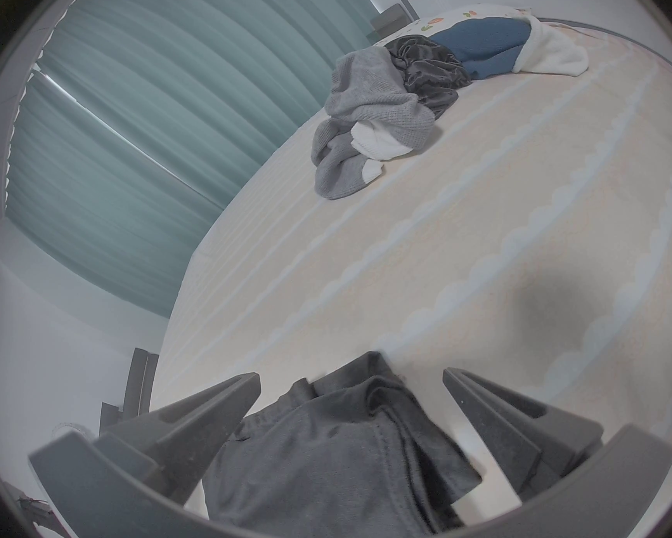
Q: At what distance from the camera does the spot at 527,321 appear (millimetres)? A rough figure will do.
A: 81 millimeters
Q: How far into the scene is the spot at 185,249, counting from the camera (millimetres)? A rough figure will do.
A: 1499 millimeters
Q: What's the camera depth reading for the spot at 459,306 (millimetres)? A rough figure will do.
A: 111 millimeters
